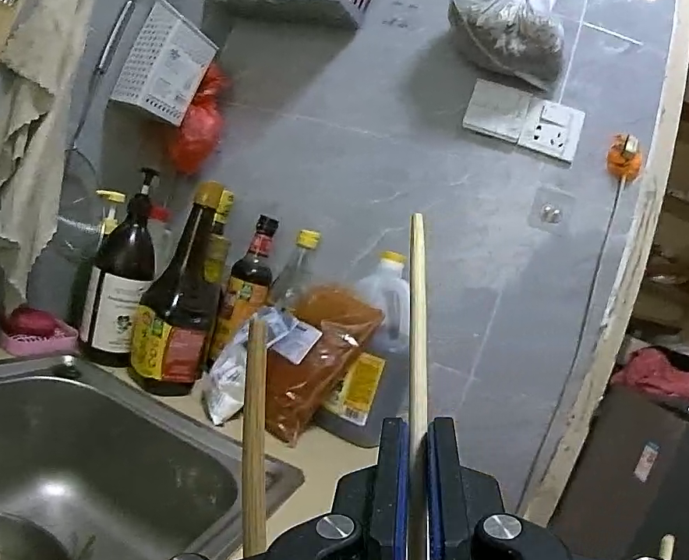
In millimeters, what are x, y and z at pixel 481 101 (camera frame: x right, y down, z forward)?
(196, -269, 660)

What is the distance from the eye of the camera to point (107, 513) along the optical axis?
1.550 feet

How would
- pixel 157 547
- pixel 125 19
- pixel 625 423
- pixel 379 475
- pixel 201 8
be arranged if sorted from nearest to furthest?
pixel 379 475 → pixel 157 547 → pixel 125 19 → pixel 201 8 → pixel 625 423

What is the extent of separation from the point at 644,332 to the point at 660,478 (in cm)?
97.7

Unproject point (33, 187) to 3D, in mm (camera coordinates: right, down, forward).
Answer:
(-364, -111, 464)

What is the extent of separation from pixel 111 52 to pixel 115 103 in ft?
0.256

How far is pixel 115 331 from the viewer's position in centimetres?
57.7

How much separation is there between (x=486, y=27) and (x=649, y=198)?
0.350 meters

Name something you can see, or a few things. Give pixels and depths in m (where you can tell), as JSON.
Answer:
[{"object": "sink", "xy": [136, 409], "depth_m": 0.505}, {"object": "wooden chopstick", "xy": [418, 331]}]

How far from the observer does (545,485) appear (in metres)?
0.633

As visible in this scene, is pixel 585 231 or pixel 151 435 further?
pixel 585 231

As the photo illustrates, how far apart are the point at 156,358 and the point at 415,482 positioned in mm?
503

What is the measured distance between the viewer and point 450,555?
0.221 feet

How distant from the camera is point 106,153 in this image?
633 mm

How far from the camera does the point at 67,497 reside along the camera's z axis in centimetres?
47.1

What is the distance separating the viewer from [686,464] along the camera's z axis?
853 millimetres

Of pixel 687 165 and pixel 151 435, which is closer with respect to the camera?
pixel 151 435

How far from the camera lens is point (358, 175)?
714 mm
